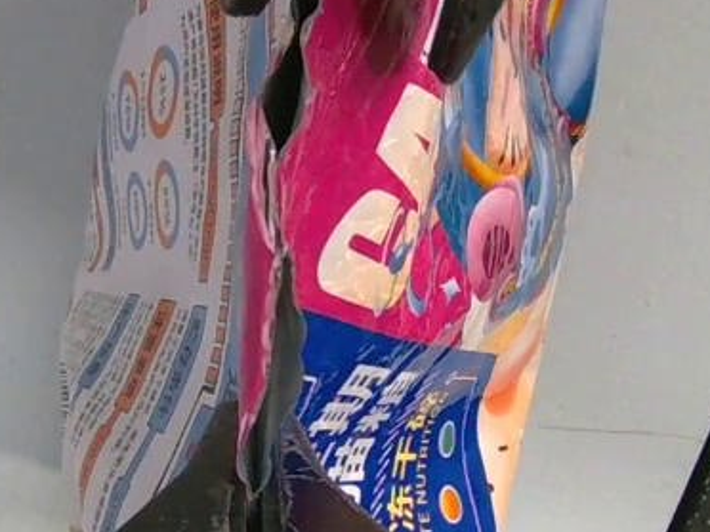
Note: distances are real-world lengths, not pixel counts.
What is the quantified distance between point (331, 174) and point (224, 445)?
0.046 metres

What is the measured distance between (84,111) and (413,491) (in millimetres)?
280

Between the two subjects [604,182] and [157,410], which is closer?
[157,410]

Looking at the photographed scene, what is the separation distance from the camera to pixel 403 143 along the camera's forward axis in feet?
0.479

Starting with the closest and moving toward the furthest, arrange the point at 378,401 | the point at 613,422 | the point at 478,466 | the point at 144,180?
the point at 378,401 < the point at 144,180 < the point at 478,466 < the point at 613,422

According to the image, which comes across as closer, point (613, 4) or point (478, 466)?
point (478, 466)

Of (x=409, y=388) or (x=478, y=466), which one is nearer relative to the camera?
(x=409, y=388)

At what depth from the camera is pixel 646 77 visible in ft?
1.356

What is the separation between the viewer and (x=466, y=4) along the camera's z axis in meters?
0.110

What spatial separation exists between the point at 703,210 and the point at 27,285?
1.099 feet

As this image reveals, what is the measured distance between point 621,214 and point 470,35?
315mm

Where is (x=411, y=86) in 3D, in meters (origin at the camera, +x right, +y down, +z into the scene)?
(0.009, -0.030, 0.143)

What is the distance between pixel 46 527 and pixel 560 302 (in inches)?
11.06

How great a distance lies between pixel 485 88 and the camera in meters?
0.199

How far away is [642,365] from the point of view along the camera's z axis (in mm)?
402

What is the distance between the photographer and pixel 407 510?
23.0 cm

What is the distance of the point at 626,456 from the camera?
0.398 meters

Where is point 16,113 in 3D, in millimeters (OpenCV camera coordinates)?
(-177, -80, 418)

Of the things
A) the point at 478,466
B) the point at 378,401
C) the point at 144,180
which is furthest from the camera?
the point at 478,466

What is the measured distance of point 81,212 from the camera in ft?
1.355

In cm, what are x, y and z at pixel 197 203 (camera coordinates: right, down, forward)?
(-4.0, -1.6, 20.4)

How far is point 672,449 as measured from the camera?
398 mm

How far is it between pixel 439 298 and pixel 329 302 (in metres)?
0.052
